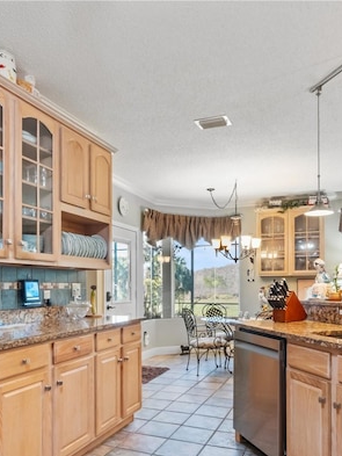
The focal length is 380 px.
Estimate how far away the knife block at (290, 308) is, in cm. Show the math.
Edge pixels: (272, 314), (306, 314)
Physical span ≈ 26.8 cm
Span in pixels = 306 − 272 = 34 px
Depth = focal length × physical span ÷ span in pixels = 380 × 26.8 ÷ 34 = 299.5 cm
